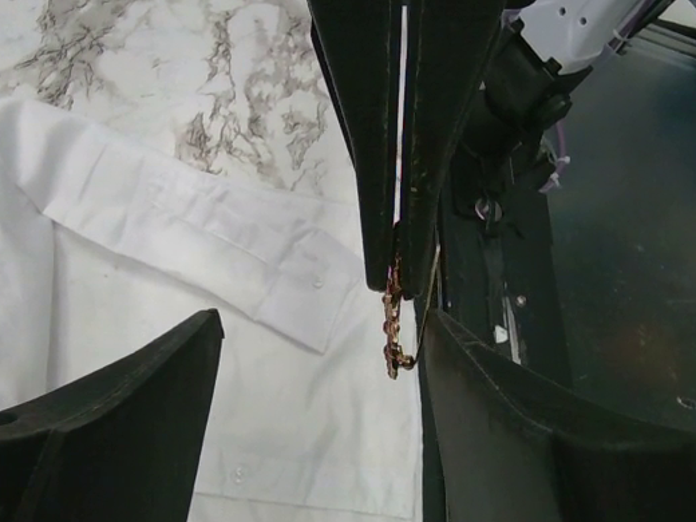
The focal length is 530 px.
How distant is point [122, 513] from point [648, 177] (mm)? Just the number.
712

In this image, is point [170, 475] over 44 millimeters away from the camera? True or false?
True

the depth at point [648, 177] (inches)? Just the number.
25.5

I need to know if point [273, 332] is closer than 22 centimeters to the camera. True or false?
False

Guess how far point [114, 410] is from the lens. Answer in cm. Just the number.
8.0

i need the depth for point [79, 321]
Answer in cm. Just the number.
36.3

